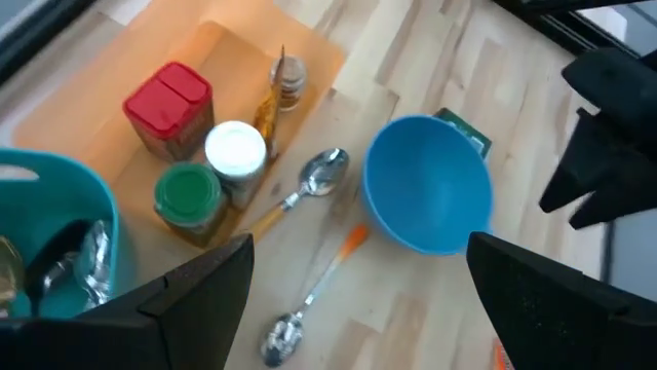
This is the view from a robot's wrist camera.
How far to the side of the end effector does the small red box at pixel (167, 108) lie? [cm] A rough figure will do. Left by 15 cm
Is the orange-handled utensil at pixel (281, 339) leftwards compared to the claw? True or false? True
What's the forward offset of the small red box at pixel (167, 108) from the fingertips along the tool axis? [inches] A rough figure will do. 7 in
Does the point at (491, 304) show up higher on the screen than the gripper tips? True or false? False
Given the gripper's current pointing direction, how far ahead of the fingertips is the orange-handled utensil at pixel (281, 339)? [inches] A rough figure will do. 6 in
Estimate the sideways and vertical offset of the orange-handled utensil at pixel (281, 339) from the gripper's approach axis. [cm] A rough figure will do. Left by 6 cm / down by 18 cm
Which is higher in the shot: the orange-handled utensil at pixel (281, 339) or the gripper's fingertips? The gripper's fingertips
